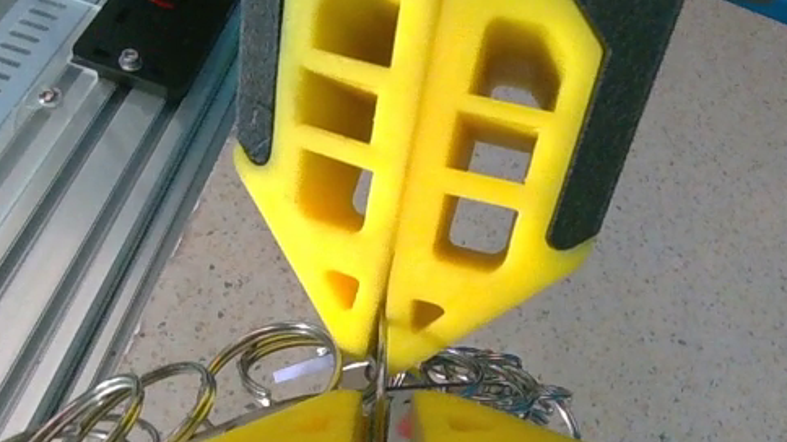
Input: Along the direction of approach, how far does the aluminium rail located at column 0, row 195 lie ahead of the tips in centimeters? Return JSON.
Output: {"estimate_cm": 21.7}
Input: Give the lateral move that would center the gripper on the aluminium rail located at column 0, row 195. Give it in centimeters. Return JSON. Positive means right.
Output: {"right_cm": -19.5}
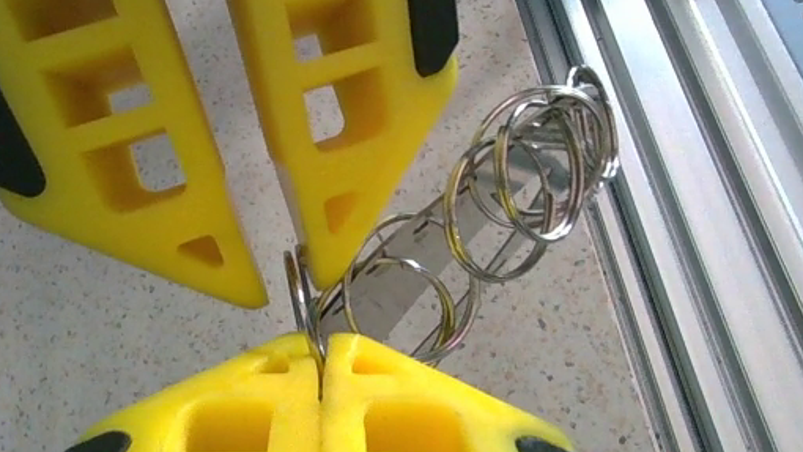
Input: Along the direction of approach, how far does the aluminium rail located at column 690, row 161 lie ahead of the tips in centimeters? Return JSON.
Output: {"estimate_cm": 18.7}
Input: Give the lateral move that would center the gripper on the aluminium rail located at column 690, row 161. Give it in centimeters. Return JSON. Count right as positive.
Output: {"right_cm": 17.3}
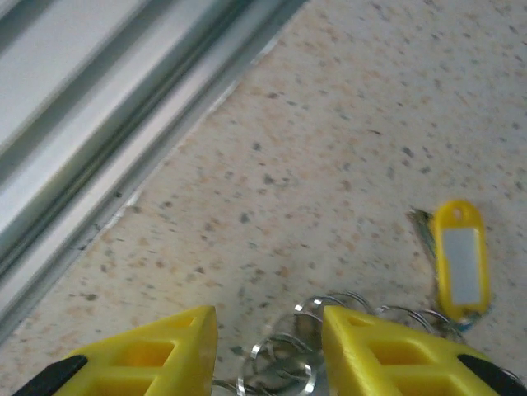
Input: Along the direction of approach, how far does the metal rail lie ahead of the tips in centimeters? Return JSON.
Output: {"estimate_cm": 4.4}
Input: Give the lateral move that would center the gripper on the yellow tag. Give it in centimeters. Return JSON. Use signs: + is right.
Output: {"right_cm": 7.8}
